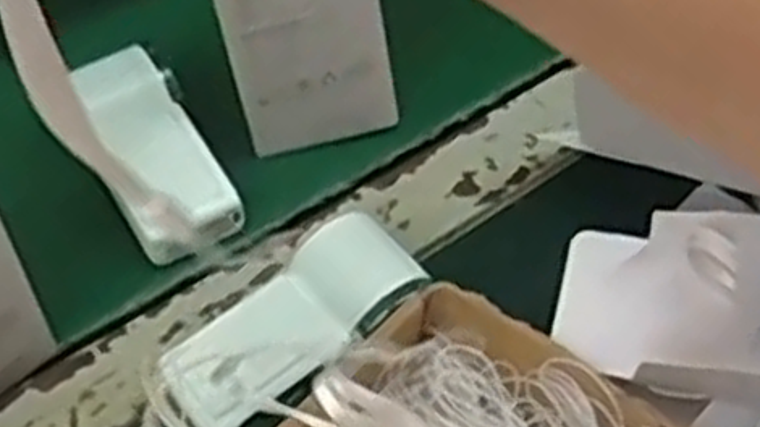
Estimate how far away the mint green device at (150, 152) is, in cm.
46.2
